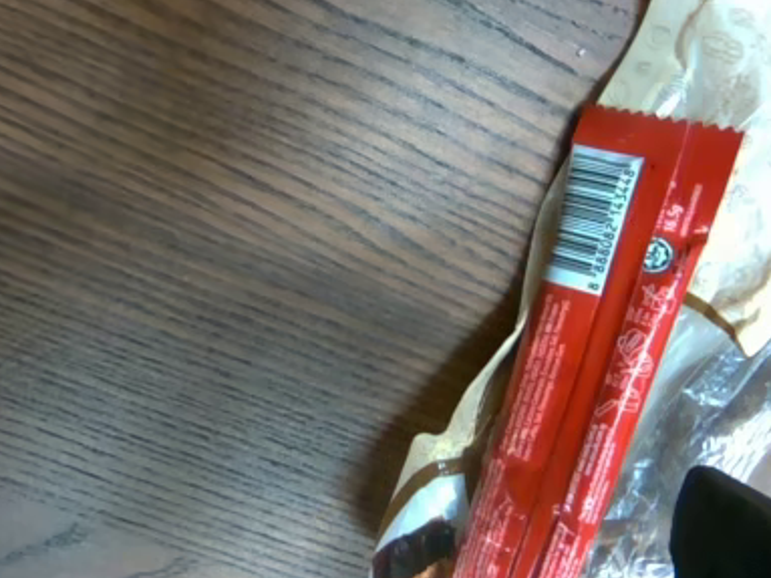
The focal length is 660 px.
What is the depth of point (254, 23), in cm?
14.9
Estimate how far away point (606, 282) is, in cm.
14.8
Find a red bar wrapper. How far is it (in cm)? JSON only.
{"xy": [631, 238], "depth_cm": 14.5}
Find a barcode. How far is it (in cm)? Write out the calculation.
Position in the image: (604, 170)
Endpoints: (574, 289), (608, 152)
Size in the image = √((608 − 574)² + (289 − 152)²) = 141 px
Physical size ≈ 3.2 cm
Depth = focal length × physical size ÷ size in the image = 660 × 3.2 ÷ 141 = 15.0 cm
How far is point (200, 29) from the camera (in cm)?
14.9
